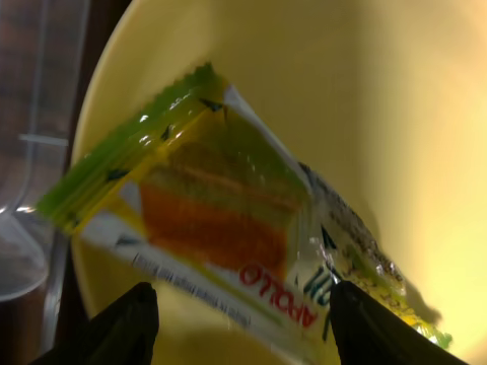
Would cropping away the left half of the photo leave the part of the plate at [404, 90] in it?
Answer: yes
If this picture were projected onto a translucent screen, which side would the plate at [404, 90] be on for someone watching from behind it: left or right?
Answer: left
